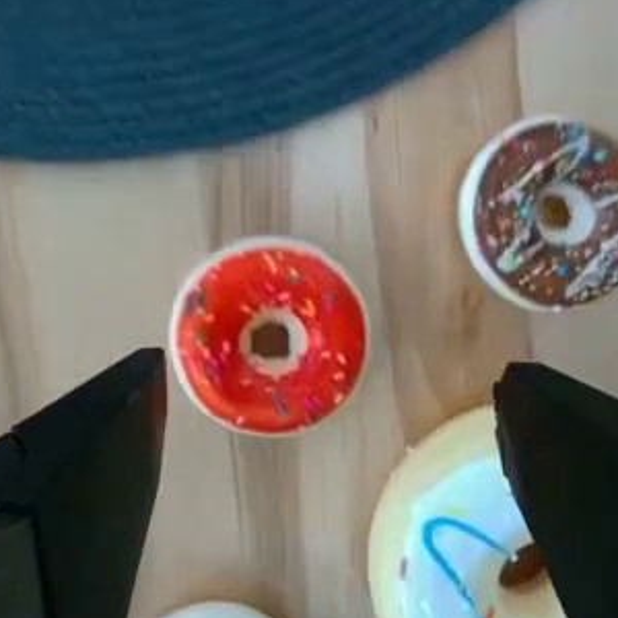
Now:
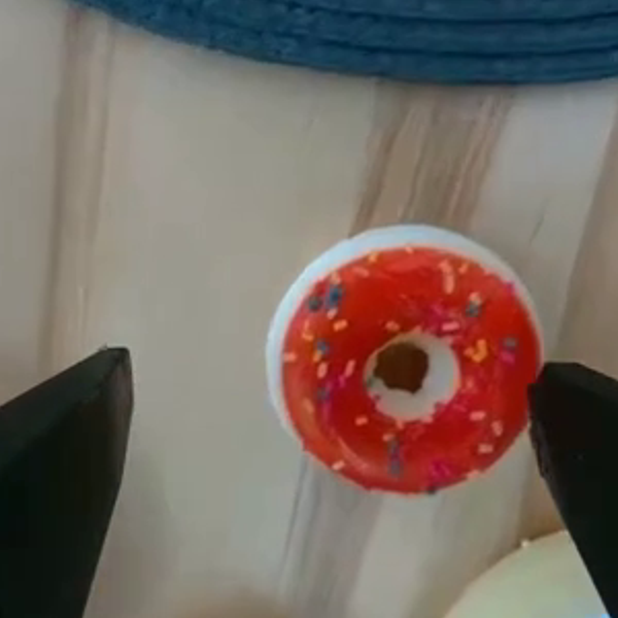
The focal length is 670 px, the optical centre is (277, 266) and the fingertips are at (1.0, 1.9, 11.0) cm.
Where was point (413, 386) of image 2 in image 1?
[283, 351]
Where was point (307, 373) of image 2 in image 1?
[197, 359]
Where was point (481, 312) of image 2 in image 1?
[301, 281]
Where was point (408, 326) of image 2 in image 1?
[256, 305]
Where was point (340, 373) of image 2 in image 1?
[220, 352]
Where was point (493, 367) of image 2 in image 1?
[324, 317]
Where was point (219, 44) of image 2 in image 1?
[79, 157]
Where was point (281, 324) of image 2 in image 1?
[173, 332]
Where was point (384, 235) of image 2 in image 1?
[225, 250]
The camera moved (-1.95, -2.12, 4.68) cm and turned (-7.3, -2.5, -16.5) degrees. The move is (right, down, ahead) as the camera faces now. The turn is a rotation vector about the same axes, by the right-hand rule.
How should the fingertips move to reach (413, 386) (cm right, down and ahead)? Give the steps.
Match in image 1: (283, 351)
Lens distortion: small
Corrected for the turn = (283, 351) rotated by (7.3, 2.5, 16.5) degrees = (300, 269)
Parallax in y = 269 - 386 = -117 px
Pixels from centre = 269 - 266 = 3 px
Depth = (focal length · move down - pixels from centre · move ahead) / parallax = (670 · (-2.12) - 3 · 4.68) / (-117) = (-1420.4 - 14.04) / (-117) = -1434.44 / (-117) = 12.3 cm
Right of the camera = (x - centre x) · depth / focal length = (413 - 277) · 12.3 / 670 = 2.5 cm
Down from the camera = (y - centre y) · depth / focal length = (386 - 266) · 12.3 / 670 = 2.2 cm
From the fingertips = (right, down, depth) - fingertips = (2.5, 2.2, 12.3) - (1.0, 1.9, 11.0) = (1.5, 0.3, 1.3) cm
Would the fingertips close on that exact spot? maybe
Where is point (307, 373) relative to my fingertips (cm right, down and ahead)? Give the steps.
Match in image 1: (197, 359)
Lens distortion: small
Corrected for the turn = (197, 359) rotated by (7.3, 2.5, 16.5) degrees = (216, 252)
Parallax in y = 252 - 373 = -121 px
Pixels from centre = 252 - 266 = -14 px
Depth = (focal length · move down - pixels from centre · move ahead) / parallax = (670 · (-2.12) - (-14) · 4.68) / (-121) = (-1420.4 - (-65.52)) / (-121) = -1354.88 / (-121) = 11.2 cm
Right of the camera = (x - centre x) · depth / focal length = (307 - 277) · 11.2 / 670 = 0.5 cm
Down from the camera = (y - centre y) · depth / focal length = (373 - 266) · 11.2 / 670 = 1.8 cm
From the fingertips = (right, down, depth) - fingertips = (0.5, 1.8, 11.2) - (1.0, 1.9, 11.0) = (-0.5, -0.1, 0.2) cm
Would the fingertips close on that exact spot? yes
